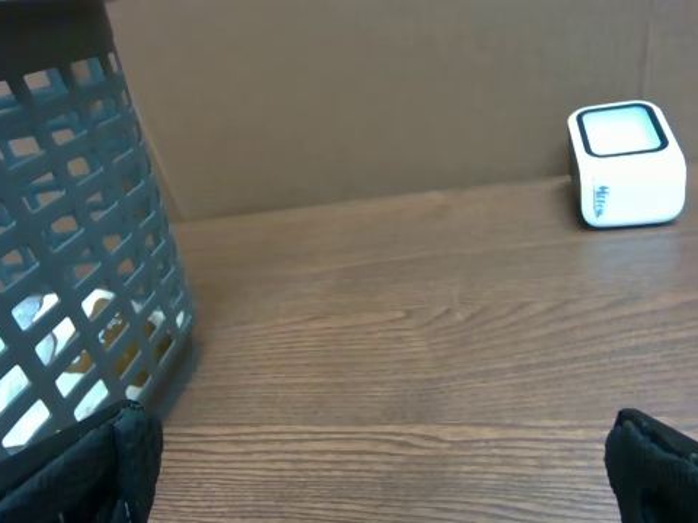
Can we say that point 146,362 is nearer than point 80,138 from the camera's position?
No

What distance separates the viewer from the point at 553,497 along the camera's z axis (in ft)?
0.783

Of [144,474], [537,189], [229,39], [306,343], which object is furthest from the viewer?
[229,39]

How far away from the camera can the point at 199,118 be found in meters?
0.675

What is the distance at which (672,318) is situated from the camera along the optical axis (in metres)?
0.323

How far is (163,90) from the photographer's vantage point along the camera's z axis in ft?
2.195

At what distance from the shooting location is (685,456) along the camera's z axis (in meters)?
0.070

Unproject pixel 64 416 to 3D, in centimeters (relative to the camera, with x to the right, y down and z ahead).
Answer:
(-14.9, 8.1, 25.6)

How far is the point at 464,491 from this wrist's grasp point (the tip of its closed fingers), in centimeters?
19.3

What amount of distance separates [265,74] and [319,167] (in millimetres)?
137

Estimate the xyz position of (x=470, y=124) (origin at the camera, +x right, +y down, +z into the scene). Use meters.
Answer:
(0.151, -0.170, 0.577)

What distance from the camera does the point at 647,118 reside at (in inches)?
17.53

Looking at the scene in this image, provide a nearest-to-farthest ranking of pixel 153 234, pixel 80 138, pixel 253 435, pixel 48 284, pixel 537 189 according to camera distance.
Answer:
pixel 48 284 → pixel 80 138 → pixel 253 435 → pixel 153 234 → pixel 537 189

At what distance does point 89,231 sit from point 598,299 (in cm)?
35.9

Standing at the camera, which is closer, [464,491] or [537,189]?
[464,491]

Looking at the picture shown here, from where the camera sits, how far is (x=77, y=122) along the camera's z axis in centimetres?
28.4

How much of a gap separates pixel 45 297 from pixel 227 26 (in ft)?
1.506

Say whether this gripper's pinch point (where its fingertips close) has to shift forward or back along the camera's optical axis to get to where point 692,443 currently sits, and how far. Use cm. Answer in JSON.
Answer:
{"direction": "back", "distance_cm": 2.2}

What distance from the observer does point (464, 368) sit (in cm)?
33.3

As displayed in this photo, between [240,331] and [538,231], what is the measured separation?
1.009ft

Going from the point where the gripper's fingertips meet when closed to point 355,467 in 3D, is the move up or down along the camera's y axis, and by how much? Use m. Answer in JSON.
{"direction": "down", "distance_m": 0.091}

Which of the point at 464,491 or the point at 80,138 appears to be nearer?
the point at 464,491

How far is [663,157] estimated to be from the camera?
0.408m

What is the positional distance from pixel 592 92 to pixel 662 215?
18.3 centimetres

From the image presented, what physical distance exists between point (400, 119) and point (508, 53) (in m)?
0.148

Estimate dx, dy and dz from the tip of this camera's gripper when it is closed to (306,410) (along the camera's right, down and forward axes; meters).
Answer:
(-0.035, 0.071, 0.240)

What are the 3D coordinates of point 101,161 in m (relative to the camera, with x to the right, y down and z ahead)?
(-0.150, -0.060, 0.295)
